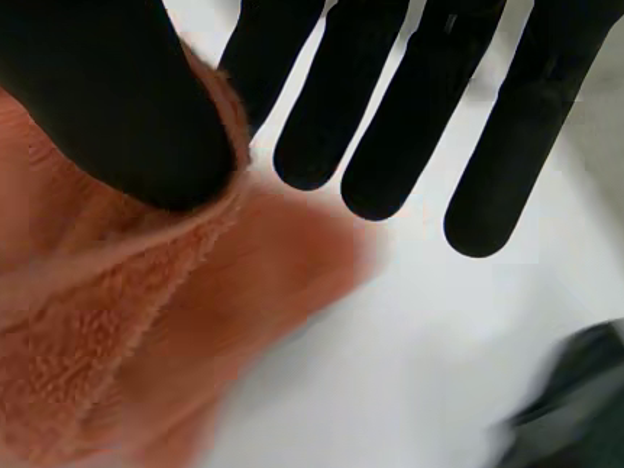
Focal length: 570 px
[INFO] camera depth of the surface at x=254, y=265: 0.254m.
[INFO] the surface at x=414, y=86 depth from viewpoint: 0.129m.
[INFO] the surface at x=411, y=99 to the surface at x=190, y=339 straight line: 0.131m.
